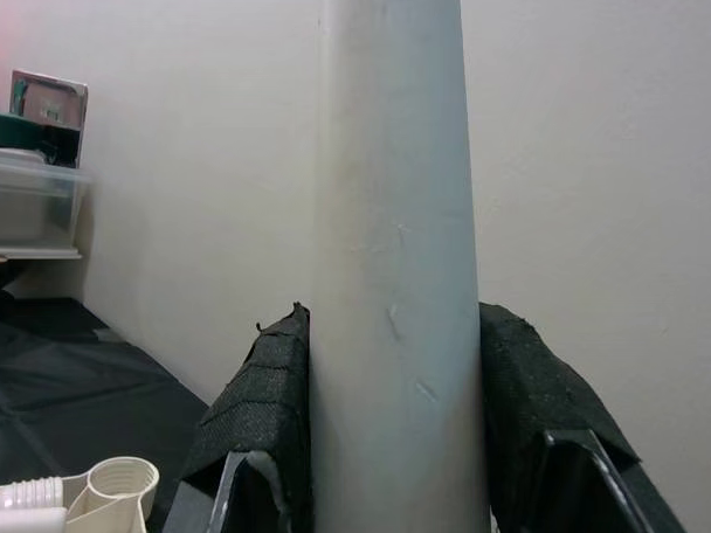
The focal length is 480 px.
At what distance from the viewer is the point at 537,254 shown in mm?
440

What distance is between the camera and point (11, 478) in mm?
428

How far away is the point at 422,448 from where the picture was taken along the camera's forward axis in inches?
2.84

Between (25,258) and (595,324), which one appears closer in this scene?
(595,324)

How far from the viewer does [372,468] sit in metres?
0.07

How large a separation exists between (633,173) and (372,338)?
0.41 m

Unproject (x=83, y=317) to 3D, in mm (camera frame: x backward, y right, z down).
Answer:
(-819, -474, 89)

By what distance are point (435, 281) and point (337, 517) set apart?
0.04 meters

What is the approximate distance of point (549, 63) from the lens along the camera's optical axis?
0.44 m

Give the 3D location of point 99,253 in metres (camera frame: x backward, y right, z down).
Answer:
(-0.848, -0.460, -0.024)

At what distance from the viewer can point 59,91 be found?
2.886ft

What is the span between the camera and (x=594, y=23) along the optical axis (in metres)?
0.42

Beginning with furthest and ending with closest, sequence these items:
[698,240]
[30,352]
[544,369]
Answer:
[30,352] > [698,240] > [544,369]

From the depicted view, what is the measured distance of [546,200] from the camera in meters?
0.44

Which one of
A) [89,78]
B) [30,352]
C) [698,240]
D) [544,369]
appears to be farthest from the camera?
[89,78]

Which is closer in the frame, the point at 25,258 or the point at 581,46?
the point at 581,46

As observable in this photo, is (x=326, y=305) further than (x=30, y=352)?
No

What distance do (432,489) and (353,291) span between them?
33 millimetres

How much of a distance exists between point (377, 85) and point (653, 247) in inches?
15.64

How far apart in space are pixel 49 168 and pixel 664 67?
2.872 feet

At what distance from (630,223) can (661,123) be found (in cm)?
8.5

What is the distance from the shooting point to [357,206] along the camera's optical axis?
7.8 cm

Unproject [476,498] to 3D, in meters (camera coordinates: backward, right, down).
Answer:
(-0.075, 0.019, 0.037)
